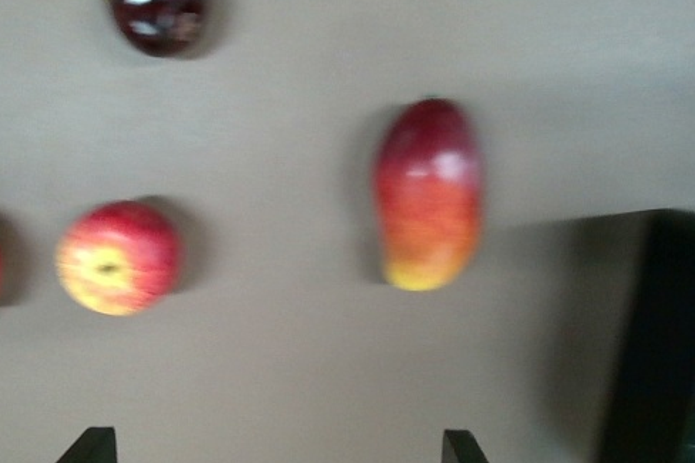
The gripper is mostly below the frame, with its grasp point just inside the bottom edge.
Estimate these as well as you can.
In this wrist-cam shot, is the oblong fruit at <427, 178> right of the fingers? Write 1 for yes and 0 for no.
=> 1
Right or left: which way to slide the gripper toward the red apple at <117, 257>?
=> Left.
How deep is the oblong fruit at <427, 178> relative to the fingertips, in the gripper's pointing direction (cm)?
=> Approx. 17 cm.
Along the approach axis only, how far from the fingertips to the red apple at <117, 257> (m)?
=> Approx. 0.18 m.
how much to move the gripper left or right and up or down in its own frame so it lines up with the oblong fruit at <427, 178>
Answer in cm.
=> Right by 8 cm, then up by 9 cm.
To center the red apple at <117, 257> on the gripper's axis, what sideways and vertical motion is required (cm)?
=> Left by 11 cm, then up by 4 cm.
